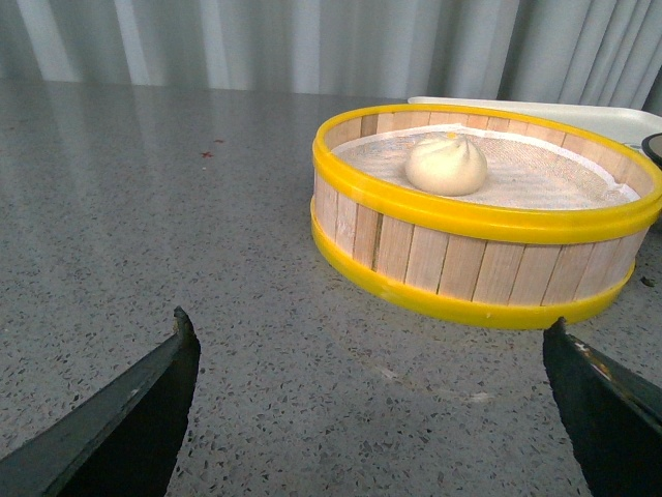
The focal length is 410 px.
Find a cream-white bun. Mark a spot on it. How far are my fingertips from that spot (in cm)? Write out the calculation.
Where the fingertips would meet: at (366, 341), depth ≈ 10.2 cm
Cream-white bun: at (447, 166), depth ≈ 27.8 cm
Forward = object depth - fingertip depth = 27.8 - 10.2 = 17.6 cm
Right of the fingertips ≈ 7.0 cm
Down from the fingertips ≈ -8.1 cm
Distance = √(forward² + right² + down²) = √(17.6² + 7.0² + (-8.1)²) = 20.6 cm
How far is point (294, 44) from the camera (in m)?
0.69
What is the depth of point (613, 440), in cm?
7.8
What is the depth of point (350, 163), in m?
0.32
